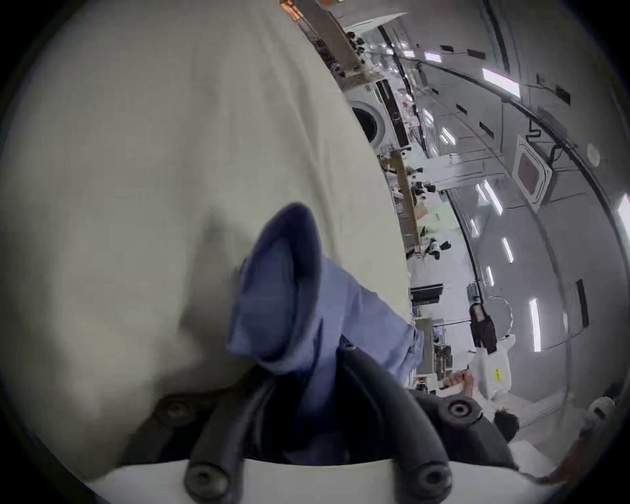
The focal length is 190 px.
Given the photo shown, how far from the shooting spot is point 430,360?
2.872 meters

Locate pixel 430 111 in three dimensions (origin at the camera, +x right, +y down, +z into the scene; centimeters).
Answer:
(484.1, -595.6, 537.4)

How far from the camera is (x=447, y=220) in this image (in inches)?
175.78

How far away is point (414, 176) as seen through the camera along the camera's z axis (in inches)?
187.78

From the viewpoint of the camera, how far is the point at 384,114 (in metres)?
1.005

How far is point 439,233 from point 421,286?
1.663 metres

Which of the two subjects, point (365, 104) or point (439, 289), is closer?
point (365, 104)

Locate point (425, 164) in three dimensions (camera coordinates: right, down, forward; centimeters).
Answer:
(400.5, -321.1, 557.9)

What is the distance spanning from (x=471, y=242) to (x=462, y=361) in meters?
3.936

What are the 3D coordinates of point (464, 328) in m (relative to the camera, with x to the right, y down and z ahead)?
(4.612, 2.363, 4.257)

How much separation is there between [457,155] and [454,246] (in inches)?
133.59

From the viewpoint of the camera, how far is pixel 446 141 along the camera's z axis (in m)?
5.380

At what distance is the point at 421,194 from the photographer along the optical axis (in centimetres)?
392.0

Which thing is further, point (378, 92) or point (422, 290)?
point (422, 290)

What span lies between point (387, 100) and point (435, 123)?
816.5 cm

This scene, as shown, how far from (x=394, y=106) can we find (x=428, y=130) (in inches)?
303.54

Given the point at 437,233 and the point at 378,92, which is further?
the point at 437,233

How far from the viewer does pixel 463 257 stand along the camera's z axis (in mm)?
4925

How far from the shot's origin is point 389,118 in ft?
3.376

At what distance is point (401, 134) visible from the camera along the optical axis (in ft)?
3.701

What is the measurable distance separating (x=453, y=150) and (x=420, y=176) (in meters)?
2.038
